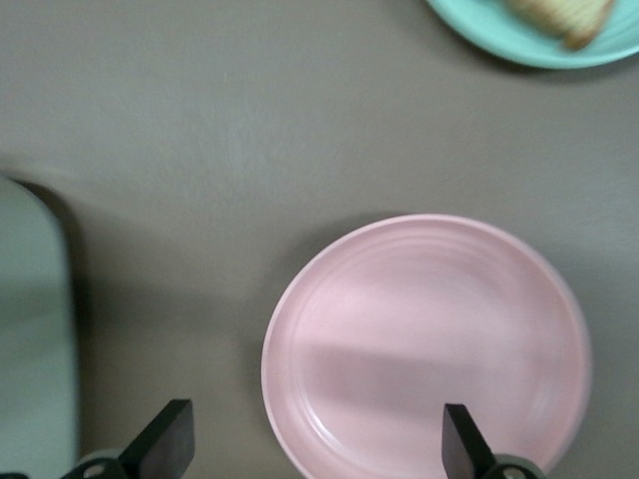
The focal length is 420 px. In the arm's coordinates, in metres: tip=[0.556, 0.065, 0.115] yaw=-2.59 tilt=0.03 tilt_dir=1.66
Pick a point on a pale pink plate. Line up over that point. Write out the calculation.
Pale pink plate: pixel (429, 360)
Spot straight below the gripper: (332, 340)
Offset right in the image ~ 0.064 m
Offset up in the image ~ -0.016 m
Image right, in the arm's axes = (cos(yaw), sin(yaw)) = (cos(-2.59), sin(-2.59)) = (-0.852, -0.524)
Image up, in the arm's axes = (-sin(yaw), cos(yaw)) = (0.524, -0.852)
Move = offset right * image right + offset up * image up = 0.064 * (-0.852, -0.524) + (-0.016) * (0.524, -0.852) = (-0.063, -0.020) m
New position = tip + move = (0.556, 0.065) + (-0.063, -0.020) = (0.493, 0.045) m
Distance to move = sqrt((-0.063)**2 + (-0.020)**2) = 0.066 m
Lined up already (within 0.02 m)? 0.066 >= 0.02, so no
